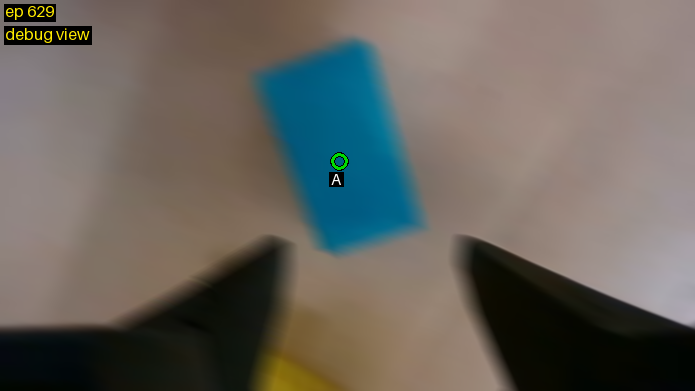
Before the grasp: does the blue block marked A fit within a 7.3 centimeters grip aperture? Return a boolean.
True
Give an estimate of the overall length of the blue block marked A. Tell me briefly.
Roughly 6.1 centimeters at its longest.
